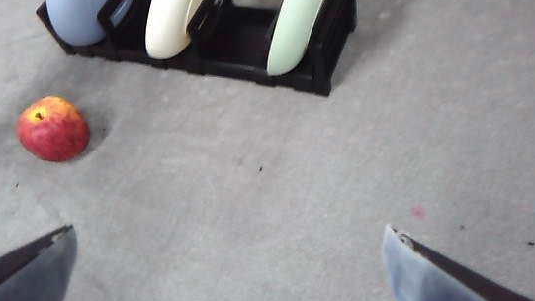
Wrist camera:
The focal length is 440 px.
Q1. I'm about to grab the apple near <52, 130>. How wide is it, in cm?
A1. 7.4 cm.

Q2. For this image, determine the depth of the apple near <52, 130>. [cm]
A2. 49.6 cm.

